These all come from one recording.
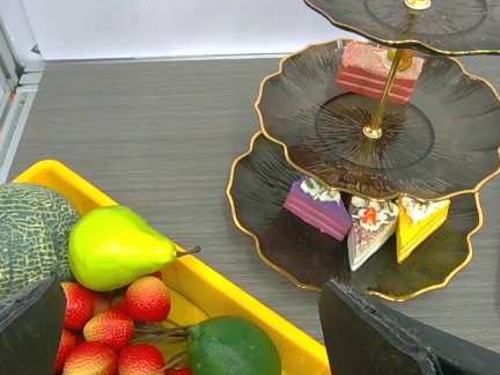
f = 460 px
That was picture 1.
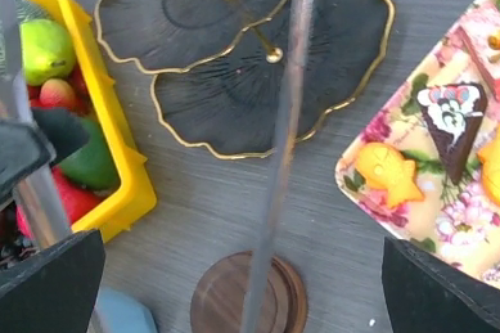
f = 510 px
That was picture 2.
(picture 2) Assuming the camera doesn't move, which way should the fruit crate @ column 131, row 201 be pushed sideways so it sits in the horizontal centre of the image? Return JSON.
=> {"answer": "right"}
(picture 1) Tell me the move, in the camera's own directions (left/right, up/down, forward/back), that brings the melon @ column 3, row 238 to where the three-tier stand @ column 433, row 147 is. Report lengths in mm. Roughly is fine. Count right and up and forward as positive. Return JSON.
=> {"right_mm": 341, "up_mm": 74, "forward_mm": 21}
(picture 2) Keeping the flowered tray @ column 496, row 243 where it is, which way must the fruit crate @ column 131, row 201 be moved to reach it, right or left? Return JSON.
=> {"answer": "right"}
